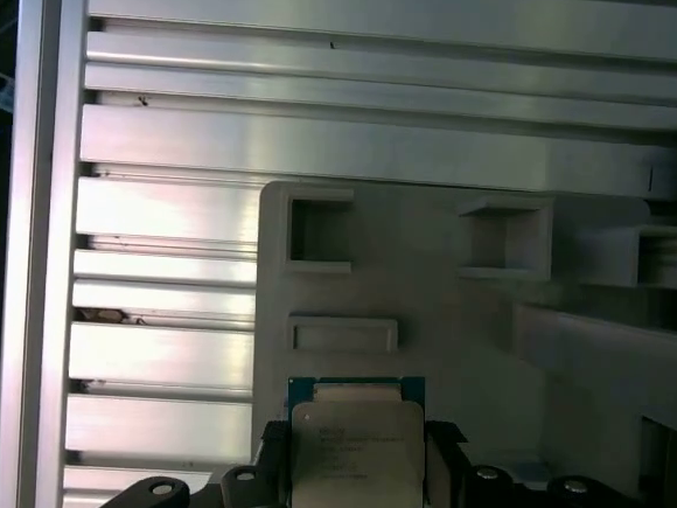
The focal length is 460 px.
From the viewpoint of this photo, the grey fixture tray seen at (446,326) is 25 cm away.
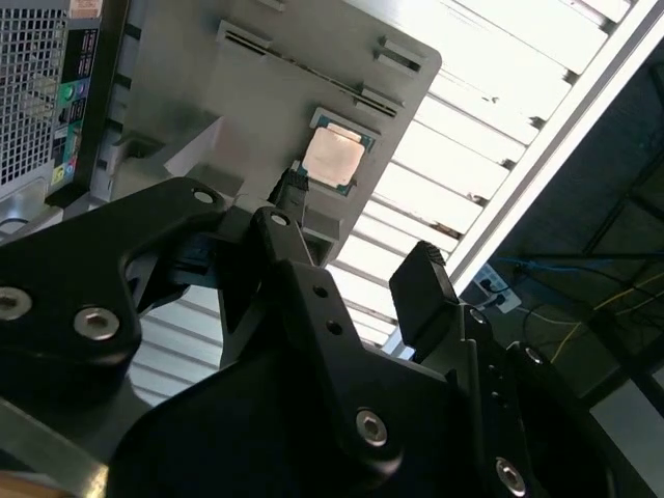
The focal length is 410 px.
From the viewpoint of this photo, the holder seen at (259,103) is 33 cm away.
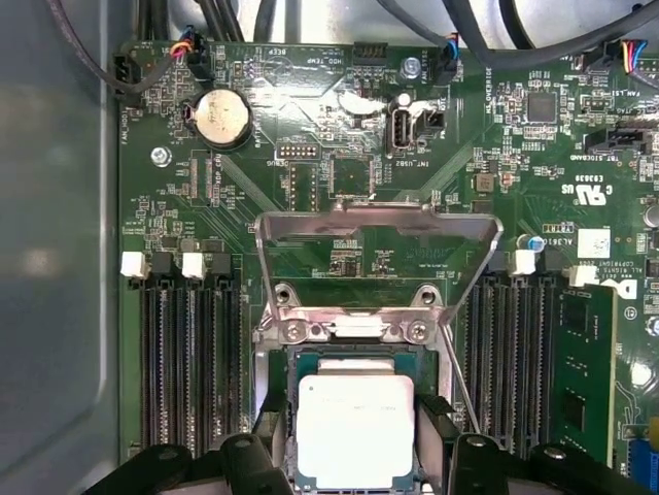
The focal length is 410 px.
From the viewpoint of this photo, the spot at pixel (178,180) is 16 cm away.
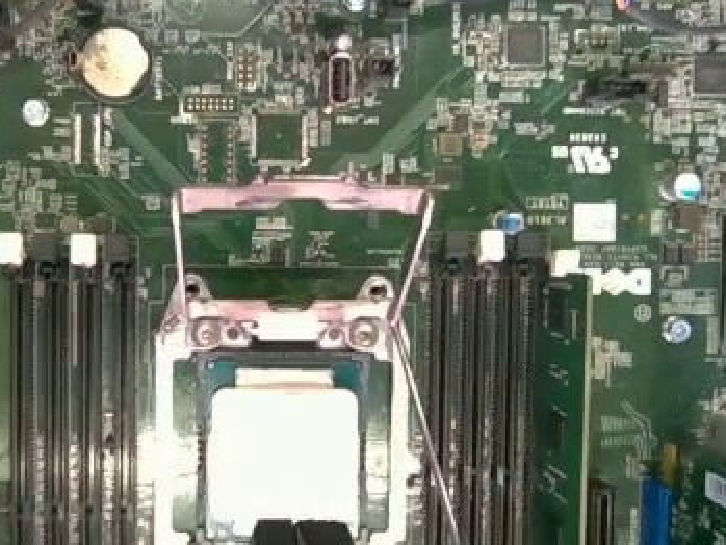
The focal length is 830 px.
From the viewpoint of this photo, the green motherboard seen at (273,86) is 24 cm away.
